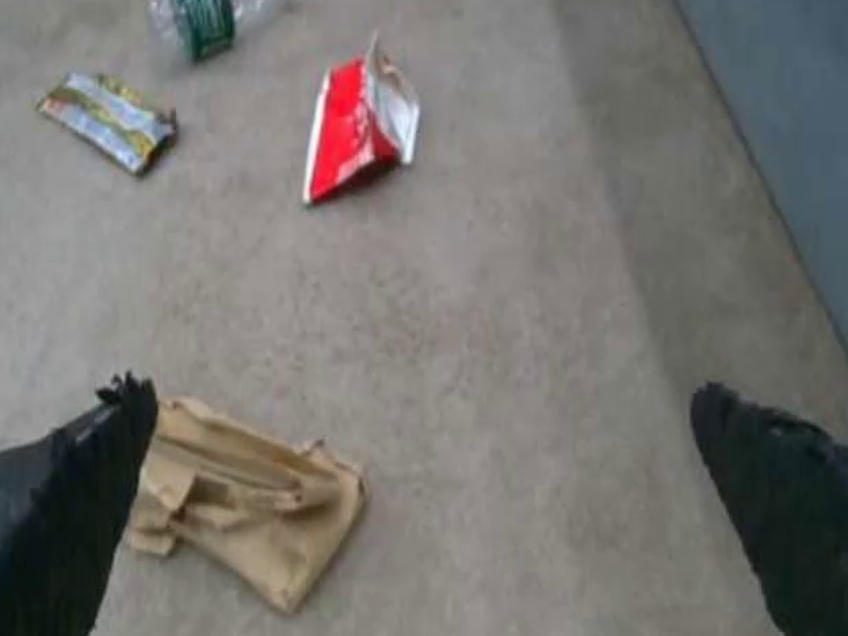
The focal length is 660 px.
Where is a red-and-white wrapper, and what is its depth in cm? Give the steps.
Location: (369, 107)
Opposite edges: (314, 115), (416, 131)
Apparent size = √((416 − 314)² + (131 − 115)²) = 103 px
Actual size ≈ 9.9 cm
Distance = focal length × actual size / apparent size = 660 × 9.9 / 103 = 63.4 cm
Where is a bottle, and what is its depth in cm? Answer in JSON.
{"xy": [202, 12], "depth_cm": 72.0}
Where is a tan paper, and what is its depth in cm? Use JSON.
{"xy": [270, 507], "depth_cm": 38.6}
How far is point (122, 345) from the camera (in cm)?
52.6
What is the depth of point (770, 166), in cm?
51.4
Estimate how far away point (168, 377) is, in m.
0.50
